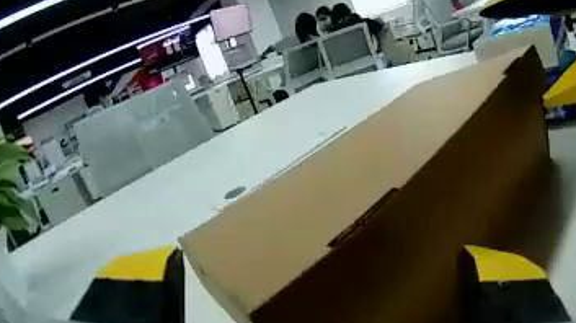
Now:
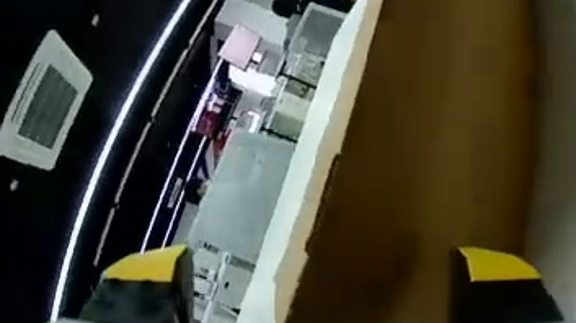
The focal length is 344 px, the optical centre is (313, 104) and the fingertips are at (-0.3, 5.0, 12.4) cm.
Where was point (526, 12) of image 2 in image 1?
[525, 191]
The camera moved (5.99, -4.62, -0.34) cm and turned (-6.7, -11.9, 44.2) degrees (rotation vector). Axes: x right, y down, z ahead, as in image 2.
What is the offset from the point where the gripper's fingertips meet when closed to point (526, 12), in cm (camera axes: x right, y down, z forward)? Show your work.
Same point in image 1: (525, 191)
Lens distortion: too large to triangulate
Estimated depth ≈ 19.6 cm
Right of the camera ≈ 14.5 cm
Down from the camera ≈ -6.3 cm
From the fingertips = (right, down, depth) - fingertips = (14.5, -6.3, 19.6) - (-0.3, 5.0, 12.4) = (14.8, -11.3, 7.2) cm
Between the fingers? no
